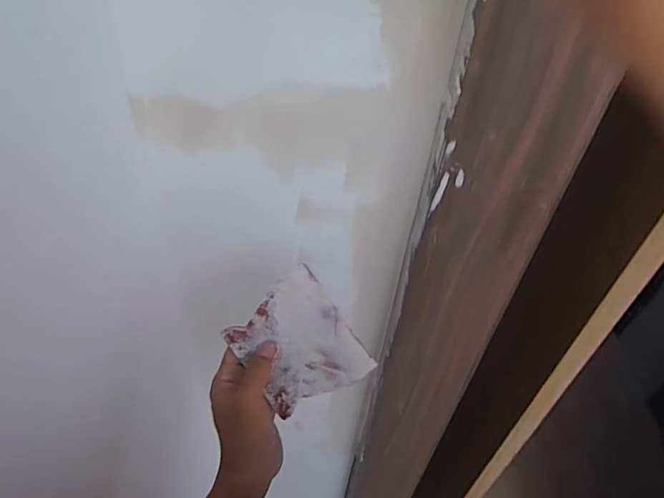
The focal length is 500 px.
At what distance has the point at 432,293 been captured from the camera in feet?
1.98

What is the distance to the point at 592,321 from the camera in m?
0.61

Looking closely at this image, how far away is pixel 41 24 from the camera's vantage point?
0.35 metres

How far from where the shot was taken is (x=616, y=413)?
2066 millimetres

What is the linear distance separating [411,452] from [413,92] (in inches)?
30.87

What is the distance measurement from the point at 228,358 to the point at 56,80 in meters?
0.28

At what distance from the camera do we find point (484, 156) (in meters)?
0.46

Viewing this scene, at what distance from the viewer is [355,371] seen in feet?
1.62

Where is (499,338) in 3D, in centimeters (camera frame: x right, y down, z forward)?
(30.5, 16.4, 91.2)

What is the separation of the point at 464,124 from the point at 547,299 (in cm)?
49.1

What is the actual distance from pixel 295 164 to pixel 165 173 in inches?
5.19

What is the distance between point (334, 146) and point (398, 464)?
78.9 centimetres

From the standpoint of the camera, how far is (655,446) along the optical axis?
1.93 m

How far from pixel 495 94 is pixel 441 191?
10.0 cm

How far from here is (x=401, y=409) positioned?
823mm

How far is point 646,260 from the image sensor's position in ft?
1.80

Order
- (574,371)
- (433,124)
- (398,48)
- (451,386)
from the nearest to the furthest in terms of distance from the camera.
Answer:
(398,48), (433,124), (574,371), (451,386)

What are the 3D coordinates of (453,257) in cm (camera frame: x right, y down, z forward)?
(13.6, 1.0, 55.8)

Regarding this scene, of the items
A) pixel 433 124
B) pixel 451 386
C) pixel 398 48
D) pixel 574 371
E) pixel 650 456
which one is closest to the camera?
pixel 398 48

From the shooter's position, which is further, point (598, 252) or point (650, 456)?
point (650, 456)

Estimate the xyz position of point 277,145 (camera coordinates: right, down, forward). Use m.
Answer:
(-0.054, -0.103, 0.497)

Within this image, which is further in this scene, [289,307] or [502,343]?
[502,343]

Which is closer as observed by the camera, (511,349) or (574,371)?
(574,371)
